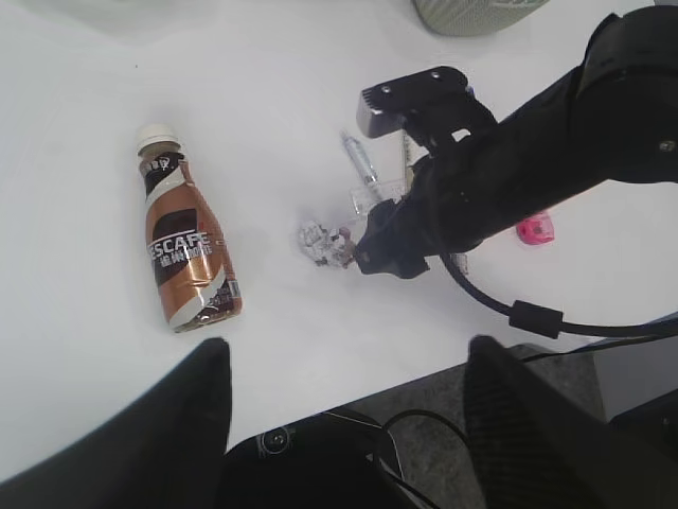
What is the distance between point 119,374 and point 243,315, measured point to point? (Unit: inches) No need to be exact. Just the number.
4
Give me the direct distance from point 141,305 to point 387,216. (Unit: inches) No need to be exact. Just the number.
8
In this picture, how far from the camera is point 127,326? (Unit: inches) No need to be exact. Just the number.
16
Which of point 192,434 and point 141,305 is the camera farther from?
point 141,305
